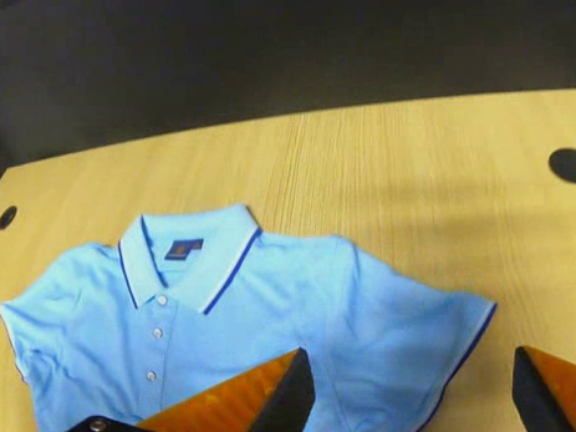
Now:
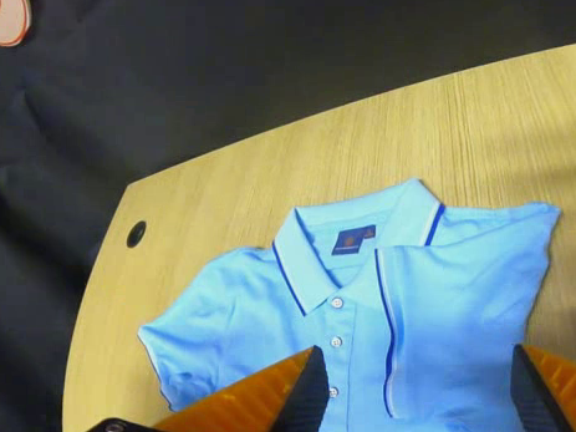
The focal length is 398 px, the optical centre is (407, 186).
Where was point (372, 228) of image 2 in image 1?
[200, 241]
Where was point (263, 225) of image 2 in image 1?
[113, 226]
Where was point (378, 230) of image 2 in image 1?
[205, 244]
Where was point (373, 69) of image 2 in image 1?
[232, 99]
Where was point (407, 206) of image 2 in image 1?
[231, 225]
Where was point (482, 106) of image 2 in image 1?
[315, 146]
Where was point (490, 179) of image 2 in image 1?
[305, 212]
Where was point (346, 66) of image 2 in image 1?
[209, 93]
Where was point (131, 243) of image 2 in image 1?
[1, 225]
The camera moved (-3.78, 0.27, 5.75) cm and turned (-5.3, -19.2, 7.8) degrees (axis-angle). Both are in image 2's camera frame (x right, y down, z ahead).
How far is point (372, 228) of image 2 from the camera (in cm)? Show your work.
In image 1: (200, 241)
Lens distortion: too large to triangulate
Depth by eye ~ 33.5 cm
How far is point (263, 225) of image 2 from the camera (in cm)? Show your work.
In image 1: (113, 226)
Lens distortion: too large to triangulate
Depth by eye ~ 40.5 cm
